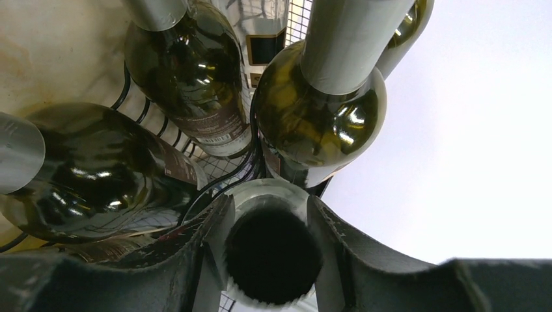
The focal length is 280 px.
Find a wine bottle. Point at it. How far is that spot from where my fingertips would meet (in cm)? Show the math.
Where the fingertips would meet: at (268, 196), depth: about 14.9 cm
Wine bottle: at (92, 175), depth: about 13.1 cm
Ahead = object depth - fingertip depth = 13.1 - 14.9 = -1.8 cm
Right of the fingertips: about -8.2 cm
Down from the fingertips: about -1.2 cm
Straight-line distance = sqrt(ahead^2 + right^2 + down^2) = sqrt((-1.8)^2 + (-8.2)^2 + (-1.2)^2) = 8.5 cm
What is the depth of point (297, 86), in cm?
12.8
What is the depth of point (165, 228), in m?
0.22
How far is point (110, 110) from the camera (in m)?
0.15
